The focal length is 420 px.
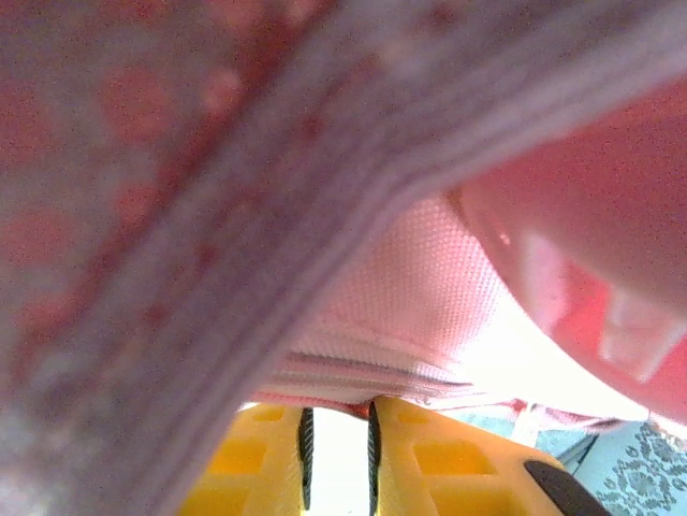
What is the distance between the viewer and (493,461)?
0.210 ft

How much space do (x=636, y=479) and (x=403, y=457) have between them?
27.29 inches

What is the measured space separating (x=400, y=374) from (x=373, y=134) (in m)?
0.050

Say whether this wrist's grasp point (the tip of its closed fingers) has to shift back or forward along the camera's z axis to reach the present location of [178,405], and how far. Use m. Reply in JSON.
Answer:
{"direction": "back", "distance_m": 0.035}

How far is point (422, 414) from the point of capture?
0.080 m

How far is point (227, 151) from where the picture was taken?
2.40 inches

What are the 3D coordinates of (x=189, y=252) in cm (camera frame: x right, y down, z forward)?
(-2.1, -0.1, 6.1)

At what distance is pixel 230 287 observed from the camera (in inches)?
2.42

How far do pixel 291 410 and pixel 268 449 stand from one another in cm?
1.3

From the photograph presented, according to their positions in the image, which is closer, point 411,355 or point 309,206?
point 309,206

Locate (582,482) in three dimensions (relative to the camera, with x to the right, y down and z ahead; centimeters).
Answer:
(36.4, 32.6, 61.7)

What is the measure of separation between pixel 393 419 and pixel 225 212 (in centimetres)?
4.8

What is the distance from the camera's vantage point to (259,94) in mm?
61

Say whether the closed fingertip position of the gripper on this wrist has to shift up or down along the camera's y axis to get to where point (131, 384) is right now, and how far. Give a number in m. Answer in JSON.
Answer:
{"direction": "up", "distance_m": 0.017}

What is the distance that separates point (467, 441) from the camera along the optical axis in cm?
7.1

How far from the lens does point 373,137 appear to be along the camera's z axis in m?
0.064

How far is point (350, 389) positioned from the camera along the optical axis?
0.272ft

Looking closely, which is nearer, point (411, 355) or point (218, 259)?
point (218, 259)

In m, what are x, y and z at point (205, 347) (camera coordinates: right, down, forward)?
(-0.019, 0.012, 0.060)

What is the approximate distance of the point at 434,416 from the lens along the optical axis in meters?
0.079

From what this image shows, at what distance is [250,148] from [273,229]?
0.012 metres

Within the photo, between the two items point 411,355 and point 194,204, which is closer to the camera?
point 194,204

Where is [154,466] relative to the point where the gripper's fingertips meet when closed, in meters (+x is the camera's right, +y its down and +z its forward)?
(-0.026, -0.007, -0.037)

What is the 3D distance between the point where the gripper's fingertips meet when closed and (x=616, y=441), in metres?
0.663

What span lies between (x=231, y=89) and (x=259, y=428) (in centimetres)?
5.6
